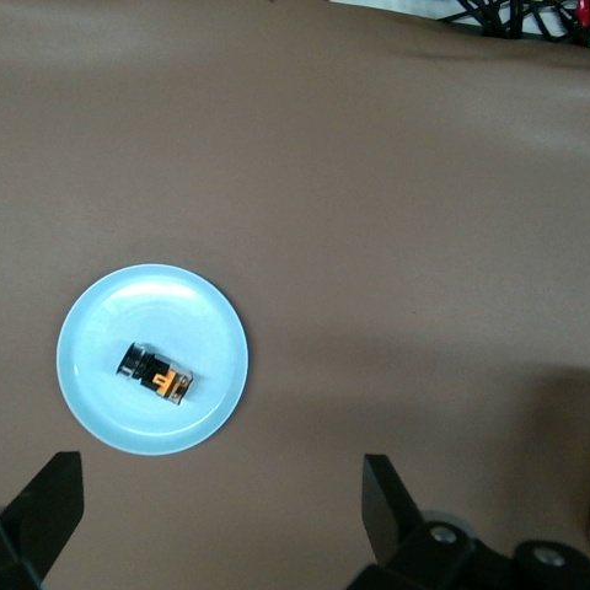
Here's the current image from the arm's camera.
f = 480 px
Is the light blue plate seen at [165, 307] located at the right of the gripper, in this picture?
Nope.
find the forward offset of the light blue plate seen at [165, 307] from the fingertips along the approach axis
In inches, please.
12.5 in.
